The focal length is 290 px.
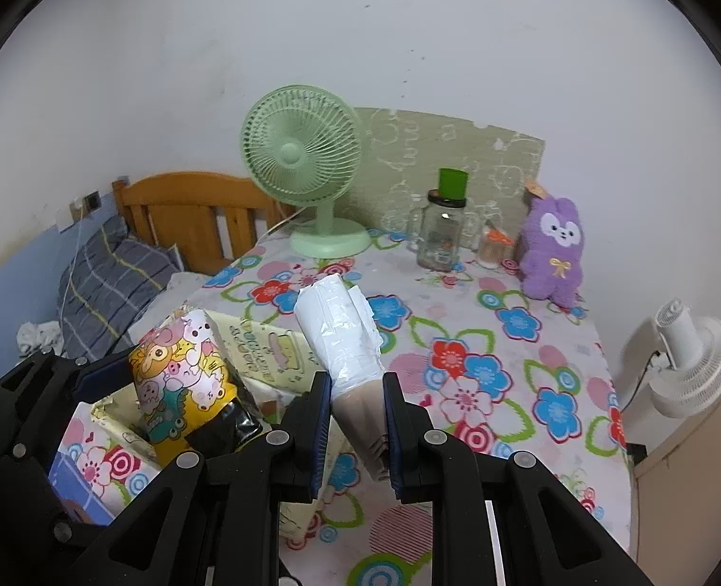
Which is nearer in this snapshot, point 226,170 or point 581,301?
point 581,301

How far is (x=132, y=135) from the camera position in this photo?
0.758m

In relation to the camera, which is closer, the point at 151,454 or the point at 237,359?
the point at 151,454

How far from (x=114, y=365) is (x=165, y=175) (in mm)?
963

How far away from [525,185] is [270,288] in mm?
539

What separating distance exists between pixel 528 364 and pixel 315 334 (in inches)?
13.56

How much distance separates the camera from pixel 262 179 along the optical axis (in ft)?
1.530

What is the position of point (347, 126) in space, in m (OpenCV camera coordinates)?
(-0.018, -0.251, 0.390)

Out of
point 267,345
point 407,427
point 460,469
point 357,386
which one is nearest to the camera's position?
point 460,469

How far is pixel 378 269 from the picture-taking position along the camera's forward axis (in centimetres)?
52.9

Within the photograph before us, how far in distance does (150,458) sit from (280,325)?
27.4cm

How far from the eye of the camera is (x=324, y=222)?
584 millimetres

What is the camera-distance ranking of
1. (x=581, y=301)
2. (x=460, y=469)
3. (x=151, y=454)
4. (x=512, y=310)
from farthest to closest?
1. (x=581, y=301)
2. (x=512, y=310)
3. (x=151, y=454)
4. (x=460, y=469)

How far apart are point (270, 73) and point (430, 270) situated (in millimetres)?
603

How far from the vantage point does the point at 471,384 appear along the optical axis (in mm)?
324

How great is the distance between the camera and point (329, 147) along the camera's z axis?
0.401 metres

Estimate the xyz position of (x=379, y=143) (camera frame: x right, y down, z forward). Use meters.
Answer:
(0.043, -0.324, 0.577)

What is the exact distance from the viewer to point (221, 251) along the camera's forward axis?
2.924 feet

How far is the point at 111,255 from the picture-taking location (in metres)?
0.797

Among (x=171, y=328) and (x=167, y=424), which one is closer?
(x=167, y=424)

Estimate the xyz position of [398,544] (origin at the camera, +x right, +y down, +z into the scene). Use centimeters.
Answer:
(3.3, 21.0, 17.7)

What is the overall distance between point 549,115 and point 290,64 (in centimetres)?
57.0

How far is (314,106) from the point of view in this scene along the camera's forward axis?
1.212ft
